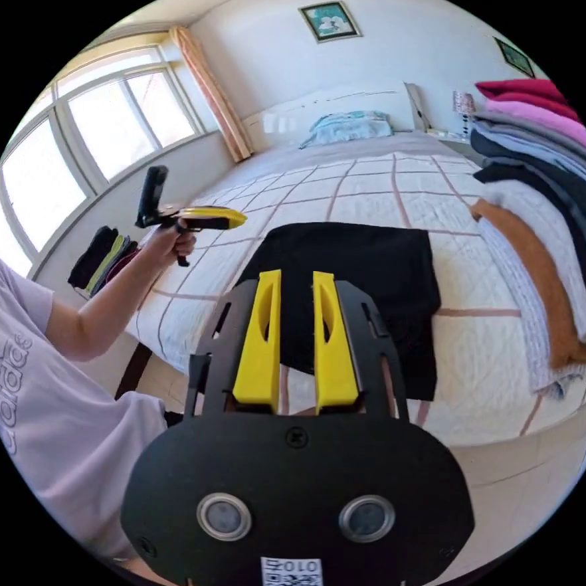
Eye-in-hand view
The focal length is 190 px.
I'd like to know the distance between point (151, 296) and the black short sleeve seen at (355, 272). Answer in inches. 27.5 inches
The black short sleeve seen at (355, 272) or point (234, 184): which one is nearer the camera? The black short sleeve seen at (355, 272)
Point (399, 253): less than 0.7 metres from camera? Yes
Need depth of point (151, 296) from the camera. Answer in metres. 0.590 metres
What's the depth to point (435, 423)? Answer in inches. 6.8 inches
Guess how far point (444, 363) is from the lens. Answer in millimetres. 195 millimetres
